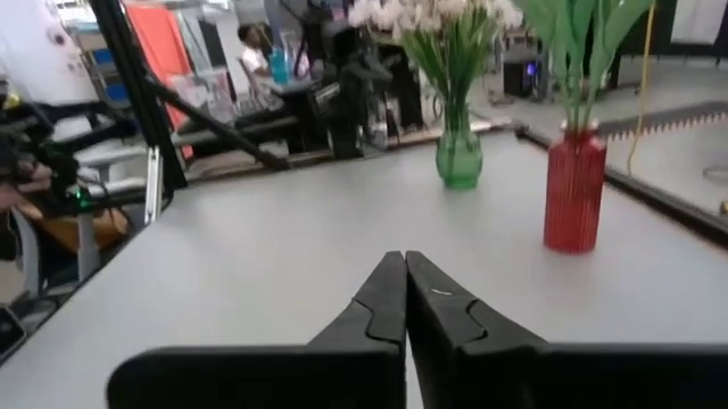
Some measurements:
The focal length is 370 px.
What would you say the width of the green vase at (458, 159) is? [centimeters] To fit around the green vase at (458, 159), the fingers should spread 6.5 centimeters.
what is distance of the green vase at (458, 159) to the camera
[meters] The range from the camera to the green vase at (458, 159) is 0.559 meters.
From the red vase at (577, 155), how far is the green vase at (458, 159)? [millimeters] In the real scene, the red vase at (577, 155) and the green vase at (458, 159) are separated by 219 millimeters, point to point.
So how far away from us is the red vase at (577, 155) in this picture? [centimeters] The camera is separated from the red vase at (577, 155) by 35.0 centimeters.
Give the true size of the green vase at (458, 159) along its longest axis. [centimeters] In the real world, the longest dimension of the green vase at (458, 159) is about 12.2 centimeters.
